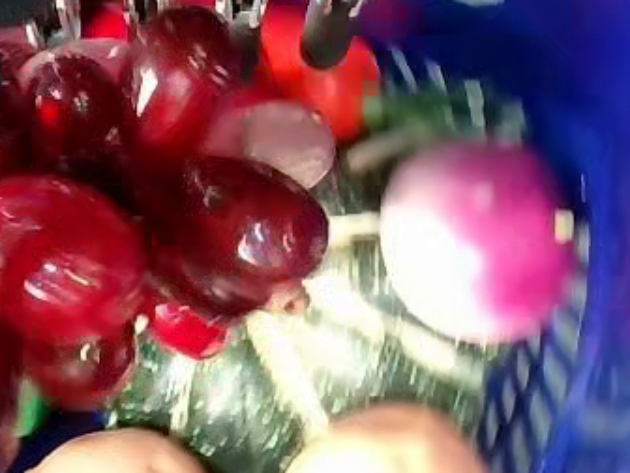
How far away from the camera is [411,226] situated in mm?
231

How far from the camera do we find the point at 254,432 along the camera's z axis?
0.254m

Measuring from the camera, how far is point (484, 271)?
22.5 cm

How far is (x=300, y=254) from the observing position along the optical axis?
0.312 feet

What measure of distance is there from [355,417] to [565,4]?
149mm

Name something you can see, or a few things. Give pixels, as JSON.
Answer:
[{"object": "radish", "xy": [479, 239]}]

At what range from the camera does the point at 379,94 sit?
0.254 metres

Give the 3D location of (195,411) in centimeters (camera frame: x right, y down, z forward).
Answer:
(-5.2, 7.7, 25.7)

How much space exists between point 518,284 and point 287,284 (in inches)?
5.66

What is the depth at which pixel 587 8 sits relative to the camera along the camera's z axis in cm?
13.5

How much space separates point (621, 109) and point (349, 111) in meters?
0.118

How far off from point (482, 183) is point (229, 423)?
0.139m

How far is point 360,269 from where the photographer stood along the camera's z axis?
0.847ft

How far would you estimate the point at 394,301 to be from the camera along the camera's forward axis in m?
0.255

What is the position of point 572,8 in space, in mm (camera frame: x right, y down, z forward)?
(52, -48, 139)
